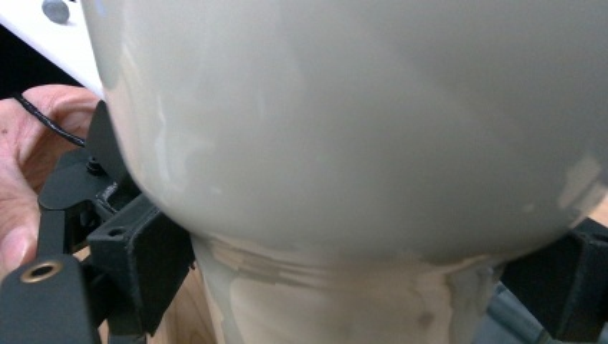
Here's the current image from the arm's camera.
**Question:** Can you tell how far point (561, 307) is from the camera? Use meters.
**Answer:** Looks like 0.065 m.

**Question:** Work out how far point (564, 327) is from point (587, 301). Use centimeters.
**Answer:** About 0.7 cm, straight-line.

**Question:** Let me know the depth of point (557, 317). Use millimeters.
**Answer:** It's 65 mm away.

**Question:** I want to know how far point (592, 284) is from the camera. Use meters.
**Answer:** Point (592, 284) sits about 0.061 m away.

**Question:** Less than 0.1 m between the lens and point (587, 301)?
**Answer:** yes

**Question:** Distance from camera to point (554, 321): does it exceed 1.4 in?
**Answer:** yes

